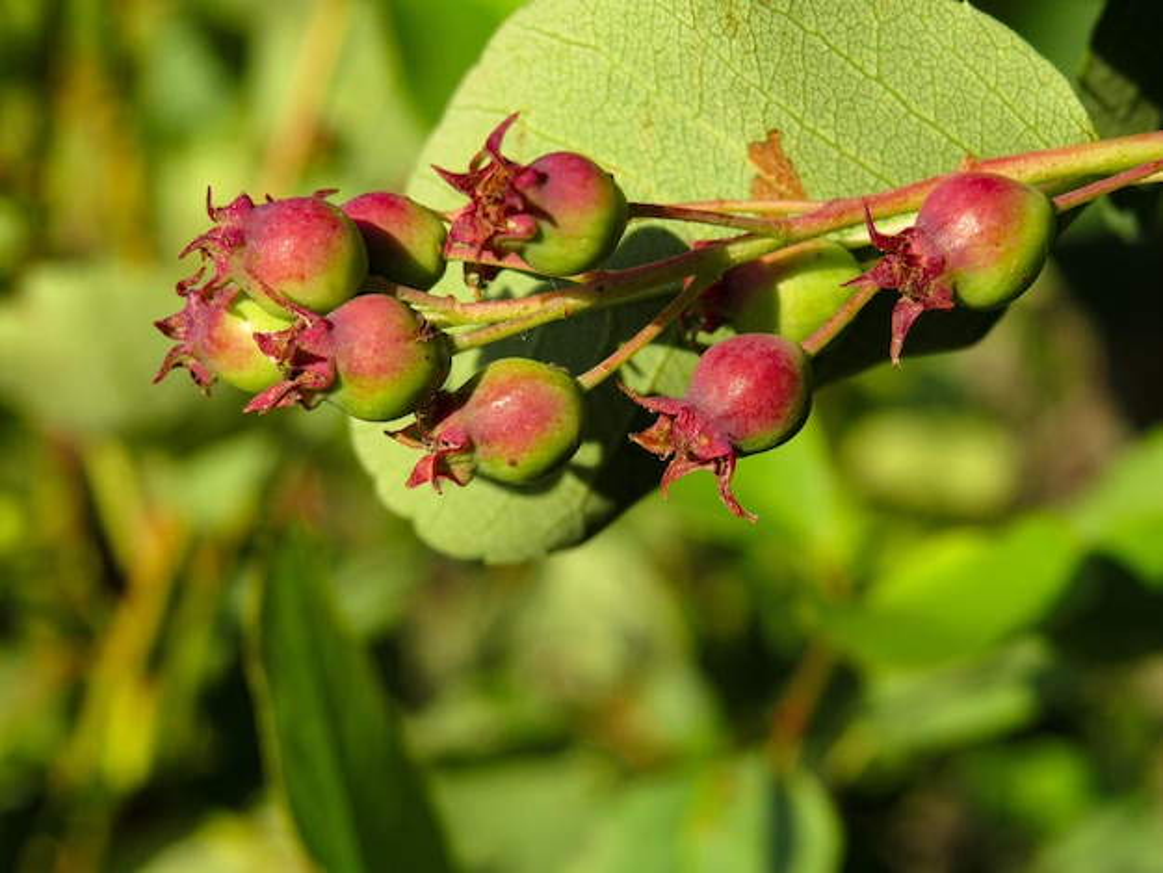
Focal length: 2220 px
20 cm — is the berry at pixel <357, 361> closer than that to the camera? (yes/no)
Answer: yes
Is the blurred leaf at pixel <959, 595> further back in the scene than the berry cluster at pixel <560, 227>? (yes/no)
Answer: yes
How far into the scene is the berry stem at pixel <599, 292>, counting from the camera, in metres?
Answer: ~0.129 m
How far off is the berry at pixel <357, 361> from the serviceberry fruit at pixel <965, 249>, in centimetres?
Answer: ~3.4 cm
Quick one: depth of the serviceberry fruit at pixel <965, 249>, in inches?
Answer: ~4.8 in
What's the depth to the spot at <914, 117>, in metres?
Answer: ~0.143 m
